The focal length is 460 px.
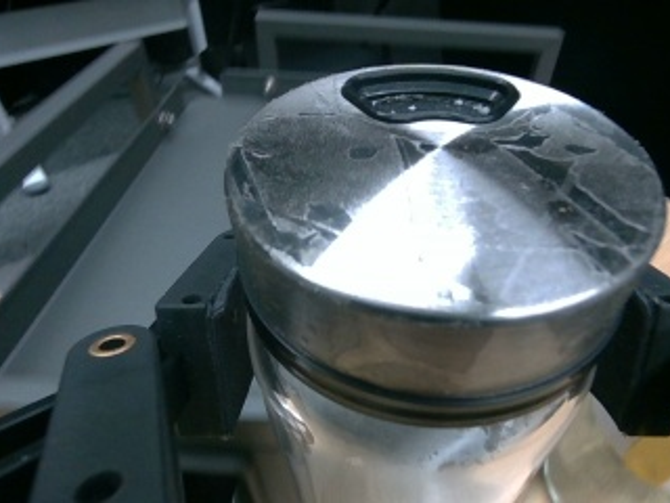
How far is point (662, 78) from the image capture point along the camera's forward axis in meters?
0.689

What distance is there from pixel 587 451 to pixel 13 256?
4.609ft

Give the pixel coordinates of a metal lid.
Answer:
(444, 198)

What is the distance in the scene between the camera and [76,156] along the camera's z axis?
160.7 cm

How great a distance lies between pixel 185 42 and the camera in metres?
2.106

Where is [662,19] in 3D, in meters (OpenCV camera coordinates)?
(0.507, -0.359, 0.660)

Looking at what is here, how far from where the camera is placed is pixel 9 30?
5.073 feet

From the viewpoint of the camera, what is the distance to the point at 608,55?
0.749 meters

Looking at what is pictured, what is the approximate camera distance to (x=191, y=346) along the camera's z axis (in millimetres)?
77

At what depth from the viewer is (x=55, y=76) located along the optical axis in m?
1.895

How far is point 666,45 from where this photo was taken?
0.666m

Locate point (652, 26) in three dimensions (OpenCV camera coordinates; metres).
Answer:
(0.501, -0.356, 0.675)

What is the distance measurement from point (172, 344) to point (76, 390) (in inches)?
0.63
